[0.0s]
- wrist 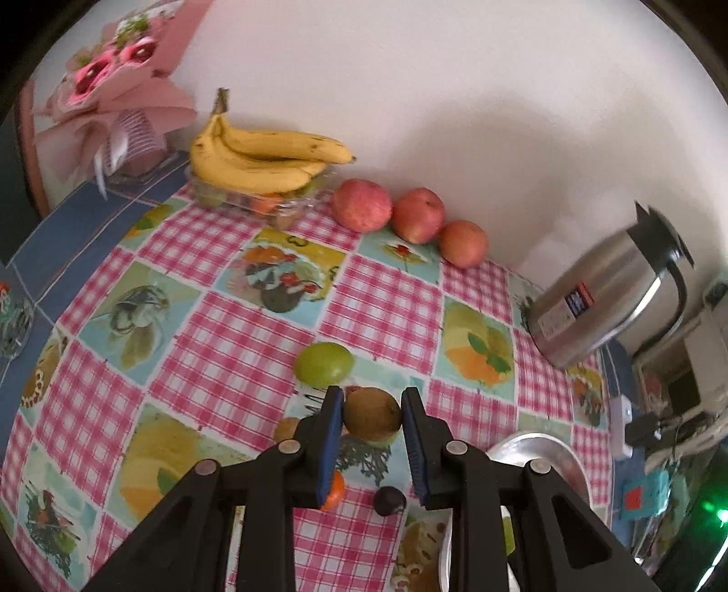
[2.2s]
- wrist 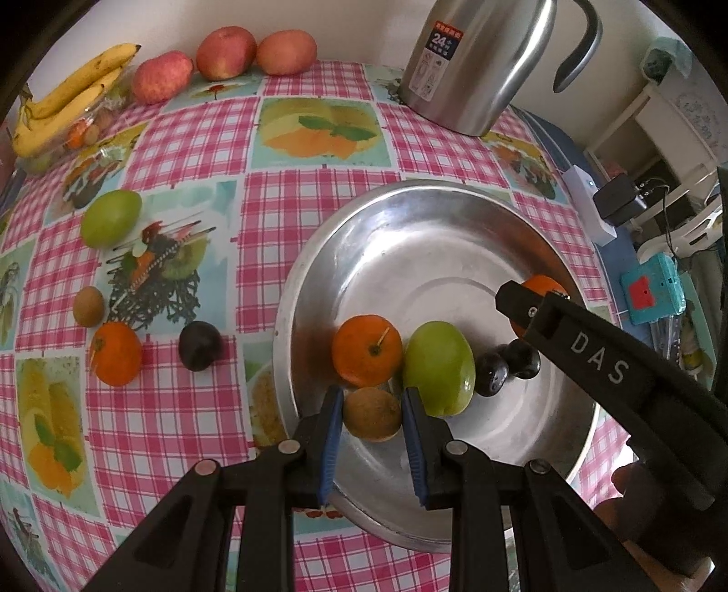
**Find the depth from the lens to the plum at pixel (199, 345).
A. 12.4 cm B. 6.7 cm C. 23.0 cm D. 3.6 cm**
A

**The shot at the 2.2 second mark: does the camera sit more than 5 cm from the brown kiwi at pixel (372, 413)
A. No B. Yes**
B

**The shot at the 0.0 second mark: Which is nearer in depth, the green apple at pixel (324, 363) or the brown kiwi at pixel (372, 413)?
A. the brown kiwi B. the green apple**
A

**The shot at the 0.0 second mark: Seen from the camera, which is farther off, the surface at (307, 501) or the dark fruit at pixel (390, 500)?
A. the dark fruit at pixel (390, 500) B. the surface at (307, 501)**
A

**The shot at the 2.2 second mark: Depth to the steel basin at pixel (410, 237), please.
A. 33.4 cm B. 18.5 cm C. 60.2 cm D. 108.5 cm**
B

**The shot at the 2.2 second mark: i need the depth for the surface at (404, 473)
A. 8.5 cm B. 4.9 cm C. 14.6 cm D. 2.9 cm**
C

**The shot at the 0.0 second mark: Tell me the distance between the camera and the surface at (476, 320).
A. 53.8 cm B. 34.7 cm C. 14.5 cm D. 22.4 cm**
B

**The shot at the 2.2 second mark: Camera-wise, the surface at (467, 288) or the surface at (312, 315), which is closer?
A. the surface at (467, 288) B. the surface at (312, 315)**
B

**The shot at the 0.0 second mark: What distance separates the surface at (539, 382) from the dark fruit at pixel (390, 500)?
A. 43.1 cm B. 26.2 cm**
B

